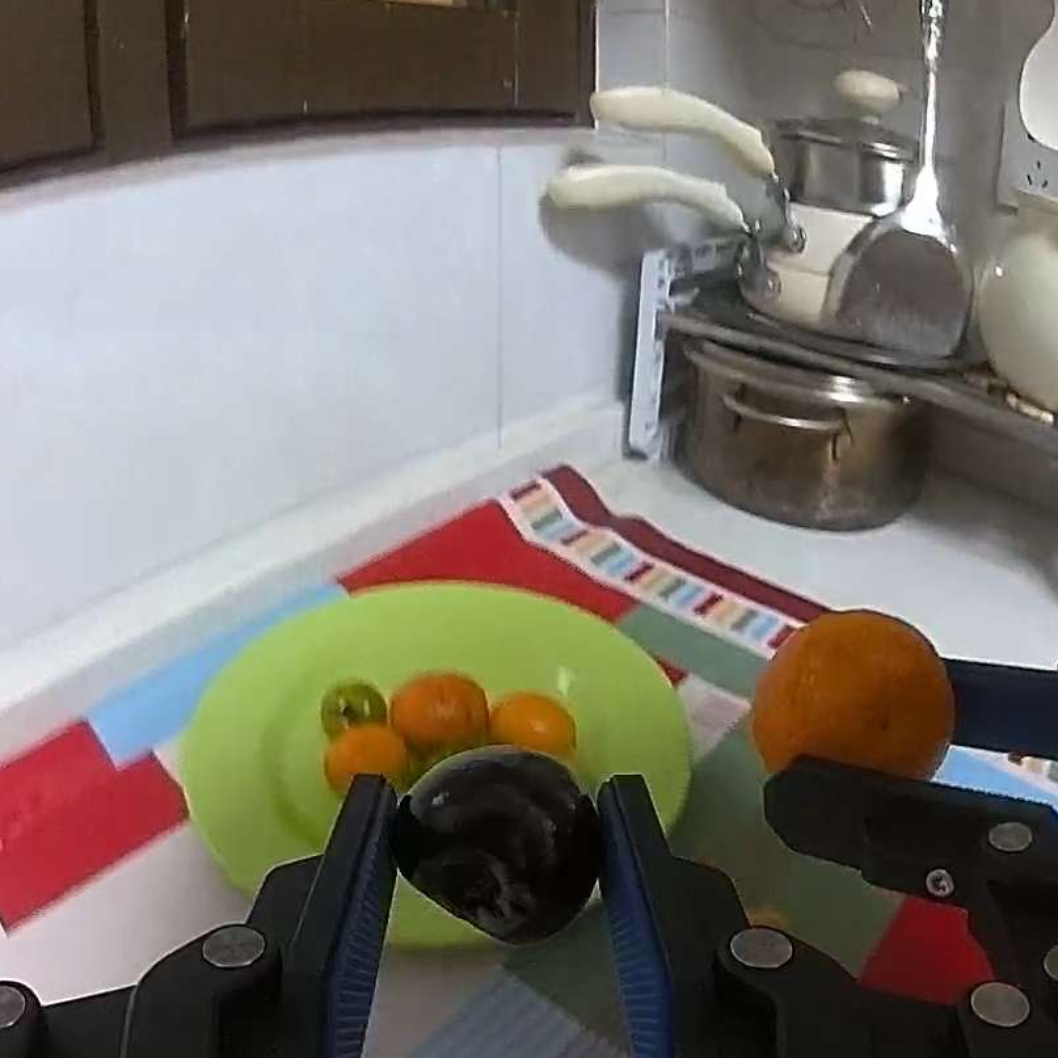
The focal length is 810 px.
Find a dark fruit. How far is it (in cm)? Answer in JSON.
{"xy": [493, 835], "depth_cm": 10.5}
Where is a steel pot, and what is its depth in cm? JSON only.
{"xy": [814, 451], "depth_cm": 49.6}
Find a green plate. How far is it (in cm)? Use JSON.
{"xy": [260, 800], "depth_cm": 31.6}
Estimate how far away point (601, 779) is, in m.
0.333
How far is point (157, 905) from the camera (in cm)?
28.1
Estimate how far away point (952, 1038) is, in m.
0.062
